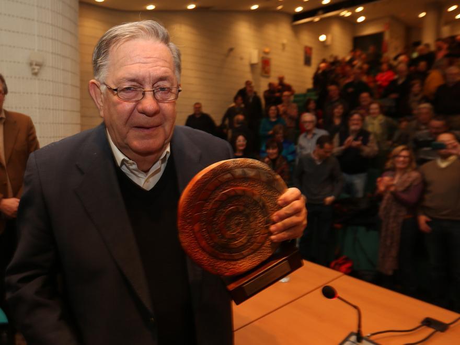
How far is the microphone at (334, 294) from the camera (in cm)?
133.2
